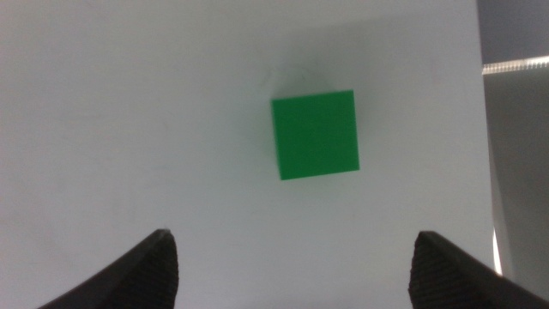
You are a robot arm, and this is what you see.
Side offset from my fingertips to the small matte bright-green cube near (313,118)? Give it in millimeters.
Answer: 17 mm to the right
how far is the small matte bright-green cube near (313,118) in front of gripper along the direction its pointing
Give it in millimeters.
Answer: around 120 mm
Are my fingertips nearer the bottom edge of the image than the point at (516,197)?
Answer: yes
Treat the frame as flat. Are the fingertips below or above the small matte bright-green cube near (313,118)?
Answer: below
